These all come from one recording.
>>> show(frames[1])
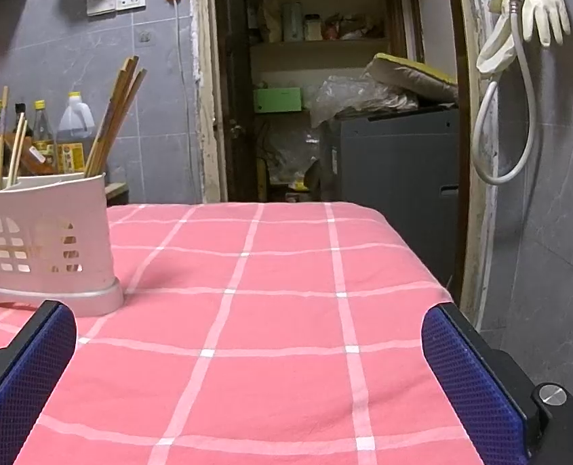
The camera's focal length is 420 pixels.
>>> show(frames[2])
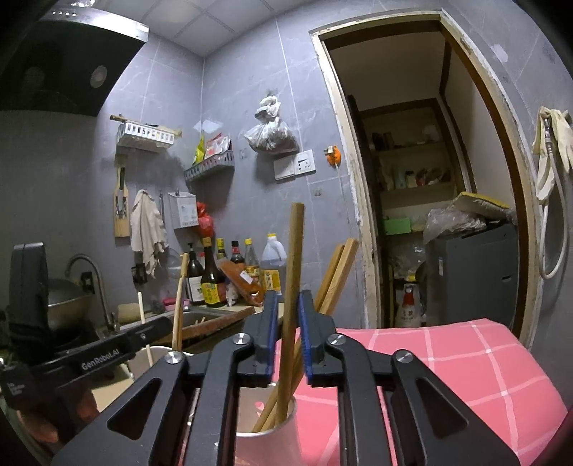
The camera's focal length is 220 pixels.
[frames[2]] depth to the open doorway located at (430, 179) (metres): 1.619
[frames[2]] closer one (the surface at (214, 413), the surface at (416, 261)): surface at (214, 413)
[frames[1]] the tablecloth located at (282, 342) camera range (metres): 0.319
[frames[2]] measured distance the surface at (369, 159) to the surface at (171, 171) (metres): 1.361
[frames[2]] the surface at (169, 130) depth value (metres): 0.788
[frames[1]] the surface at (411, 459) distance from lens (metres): 0.190
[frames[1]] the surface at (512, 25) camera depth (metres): 0.754
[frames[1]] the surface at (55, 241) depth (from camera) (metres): 0.339
